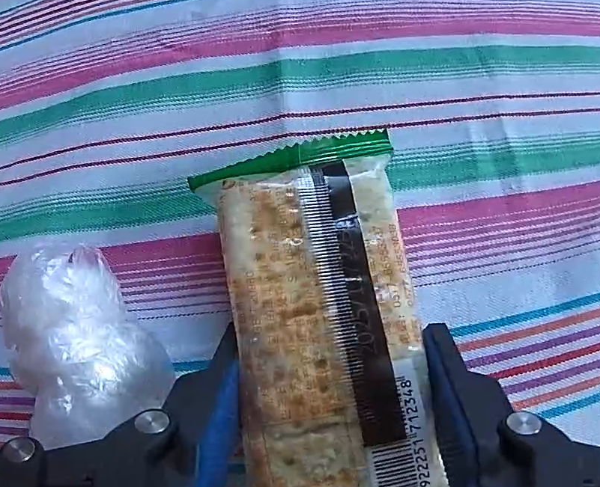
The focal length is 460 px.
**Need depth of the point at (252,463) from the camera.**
Roughly 3.8 inches.

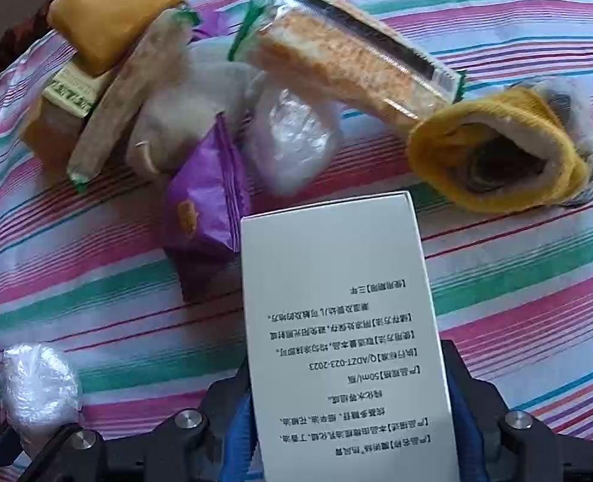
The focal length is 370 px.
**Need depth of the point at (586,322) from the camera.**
Roughly 4.3 inches.

